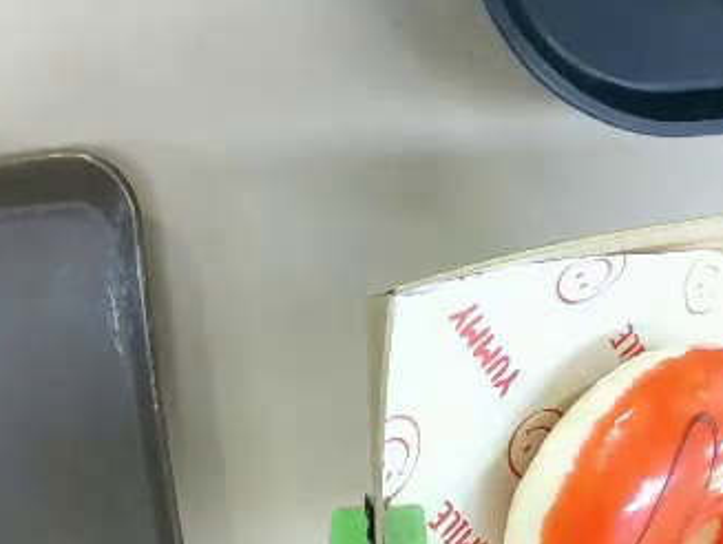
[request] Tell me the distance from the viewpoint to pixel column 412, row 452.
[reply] Along the camera's viewing axis, pixel column 412, row 452 is 0.157 metres out.
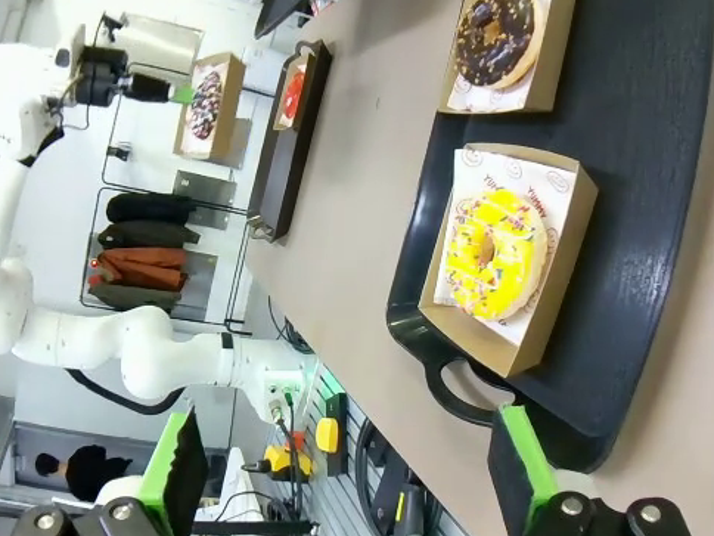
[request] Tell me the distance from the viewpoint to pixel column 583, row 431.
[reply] Along the camera's viewing axis, pixel column 583, row 431 is 0.306 metres out.
